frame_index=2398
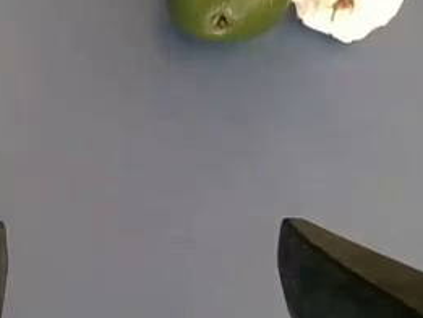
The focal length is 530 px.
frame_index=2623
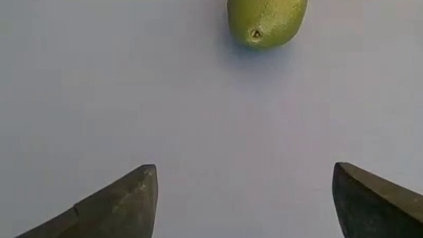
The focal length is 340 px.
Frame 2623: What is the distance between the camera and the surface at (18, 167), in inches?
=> 7.5 inches
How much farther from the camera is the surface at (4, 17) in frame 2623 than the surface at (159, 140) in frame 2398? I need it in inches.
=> 1.4 inches
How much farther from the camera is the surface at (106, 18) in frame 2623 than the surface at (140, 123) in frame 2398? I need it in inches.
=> 1.6 inches
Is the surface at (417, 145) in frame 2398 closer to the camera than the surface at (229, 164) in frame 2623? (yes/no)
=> no
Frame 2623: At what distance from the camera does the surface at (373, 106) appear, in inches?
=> 8.6 inches
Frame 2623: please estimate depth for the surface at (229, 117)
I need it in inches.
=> 8.3 inches
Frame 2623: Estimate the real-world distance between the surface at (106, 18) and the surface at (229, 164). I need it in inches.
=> 5.4 inches
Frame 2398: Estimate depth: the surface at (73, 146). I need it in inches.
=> 7.5 inches
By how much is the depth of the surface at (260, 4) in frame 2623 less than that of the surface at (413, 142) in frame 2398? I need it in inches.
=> 1.3 inches
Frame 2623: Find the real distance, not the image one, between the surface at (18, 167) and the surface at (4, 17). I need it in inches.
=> 4.5 inches
